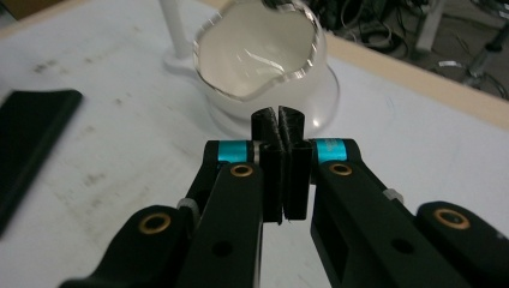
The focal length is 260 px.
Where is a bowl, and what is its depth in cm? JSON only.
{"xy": [264, 54], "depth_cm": 31.1}
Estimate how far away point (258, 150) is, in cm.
9.2
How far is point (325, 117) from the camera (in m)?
0.295
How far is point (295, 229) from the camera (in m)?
0.234
